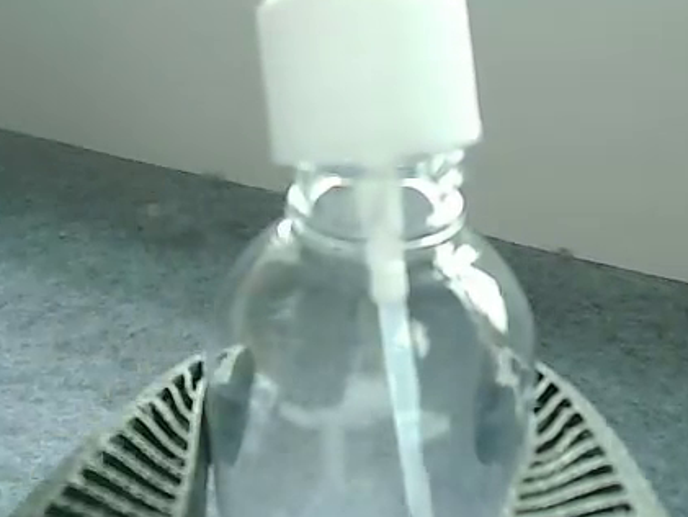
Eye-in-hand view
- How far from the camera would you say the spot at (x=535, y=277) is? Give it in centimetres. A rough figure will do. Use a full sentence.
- The range from the camera to the spot at (x=535, y=277) is 45 cm.
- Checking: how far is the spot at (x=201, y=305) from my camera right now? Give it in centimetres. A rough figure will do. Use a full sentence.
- The distance from the camera to the spot at (x=201, y=305) is 40 cm.
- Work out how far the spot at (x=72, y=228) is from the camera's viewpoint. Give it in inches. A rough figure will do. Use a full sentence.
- The spot at (x=72, y=228) lies at roughly 18 in from the camera.
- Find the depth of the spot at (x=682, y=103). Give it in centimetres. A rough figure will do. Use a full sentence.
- The spot at (x=682, y=103) lies at roughly 42 cm from the camera.
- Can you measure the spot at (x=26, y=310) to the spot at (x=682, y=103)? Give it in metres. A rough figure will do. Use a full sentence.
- The 3D distance between the spot at (x=26, y=310) and the spot at (x=682, y=103) comes to 0.37 m.
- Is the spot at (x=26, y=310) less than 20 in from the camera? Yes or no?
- Yes.
